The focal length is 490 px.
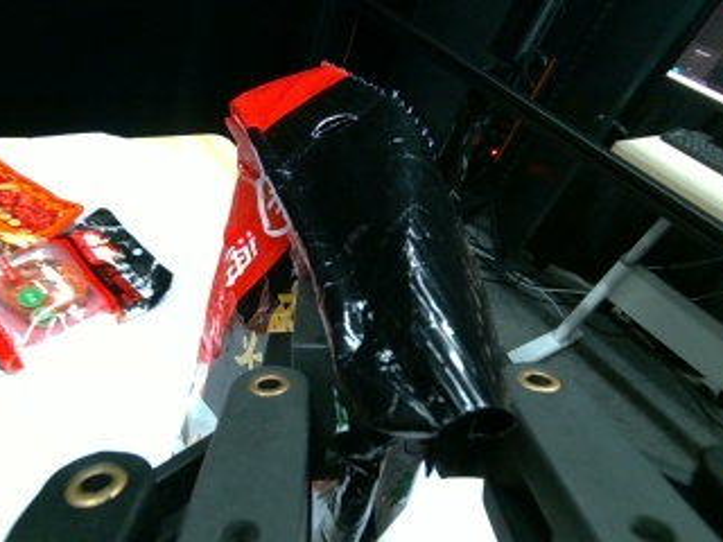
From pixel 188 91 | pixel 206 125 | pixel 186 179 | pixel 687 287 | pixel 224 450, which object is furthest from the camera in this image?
pixel 687 287

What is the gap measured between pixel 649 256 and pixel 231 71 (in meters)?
1.466

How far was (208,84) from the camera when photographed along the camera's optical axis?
1.435 meters

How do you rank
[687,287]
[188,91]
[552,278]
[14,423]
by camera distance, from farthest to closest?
1. [552,278]
2. [687,287]
3. [188,91]
4. [14,423]

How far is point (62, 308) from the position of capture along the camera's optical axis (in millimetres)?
369

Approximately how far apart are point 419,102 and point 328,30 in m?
0.370

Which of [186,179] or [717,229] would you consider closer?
[186,179]

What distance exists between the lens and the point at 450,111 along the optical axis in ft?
5.175

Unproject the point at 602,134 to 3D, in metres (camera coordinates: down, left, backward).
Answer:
(-0.381, -0.668, -1.405)

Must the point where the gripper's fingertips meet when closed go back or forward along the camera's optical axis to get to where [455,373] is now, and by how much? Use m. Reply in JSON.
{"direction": "back", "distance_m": 0.043}

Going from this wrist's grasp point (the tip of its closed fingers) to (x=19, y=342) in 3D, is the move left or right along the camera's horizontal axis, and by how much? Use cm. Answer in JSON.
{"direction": "left", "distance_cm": 25.4}

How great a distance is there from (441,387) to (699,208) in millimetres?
1029

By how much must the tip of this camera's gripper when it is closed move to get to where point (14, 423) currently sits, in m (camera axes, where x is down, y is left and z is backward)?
(0.096, 0.233, -0.199)

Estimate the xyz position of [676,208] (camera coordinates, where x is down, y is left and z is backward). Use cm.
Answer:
(-11.1, -56.1, -90.7)

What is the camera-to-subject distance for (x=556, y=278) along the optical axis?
2065 millimetres

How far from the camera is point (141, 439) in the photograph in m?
0.336

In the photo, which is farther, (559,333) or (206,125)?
(559,333)

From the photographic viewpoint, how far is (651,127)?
1.447 meters

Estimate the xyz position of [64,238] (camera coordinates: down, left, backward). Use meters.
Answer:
(-0.029, 0.264, -0.419)

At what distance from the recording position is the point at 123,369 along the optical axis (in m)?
0.370

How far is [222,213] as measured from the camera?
55.5 centimetres

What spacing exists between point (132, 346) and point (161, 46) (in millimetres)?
1149

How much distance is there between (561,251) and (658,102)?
82.0 cm

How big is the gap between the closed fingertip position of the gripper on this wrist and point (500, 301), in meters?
1.808

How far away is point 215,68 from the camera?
1.416 m

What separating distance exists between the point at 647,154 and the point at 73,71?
1.340 m

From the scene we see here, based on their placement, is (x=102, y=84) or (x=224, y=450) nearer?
(x=224, y=450)
